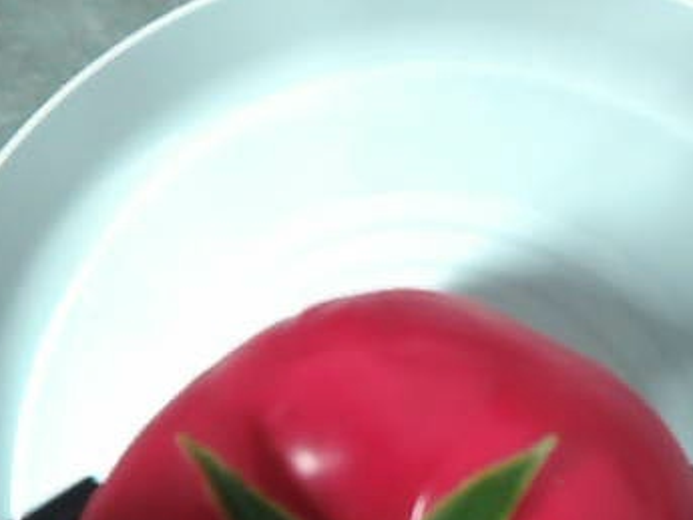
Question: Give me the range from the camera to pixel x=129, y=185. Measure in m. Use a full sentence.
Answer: The estimated depth of pixel x=129, y=185 from the camera is 0.167 m.

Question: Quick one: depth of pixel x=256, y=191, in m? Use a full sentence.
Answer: From where the picture was taken, pixel x=256, y=191 is about 0.163 m away.

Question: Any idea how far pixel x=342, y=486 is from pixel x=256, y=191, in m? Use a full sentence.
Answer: The distance from pixel x=342, y=486 to pixel x=256, y=191 is 0.088 m.

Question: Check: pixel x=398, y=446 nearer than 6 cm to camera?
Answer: nope

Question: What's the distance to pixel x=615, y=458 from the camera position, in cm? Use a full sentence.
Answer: Pixel x=615, y=458 sits 8.6 cm from the camera.

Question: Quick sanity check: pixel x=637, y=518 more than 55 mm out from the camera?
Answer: yep

